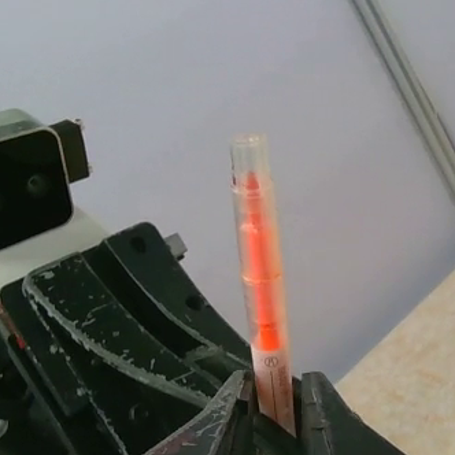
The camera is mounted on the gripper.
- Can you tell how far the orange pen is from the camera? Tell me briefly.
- It's roughly 11.8 centimetres from the lens.
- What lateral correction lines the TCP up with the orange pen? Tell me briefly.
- Maybe 0.5 centimetres left.
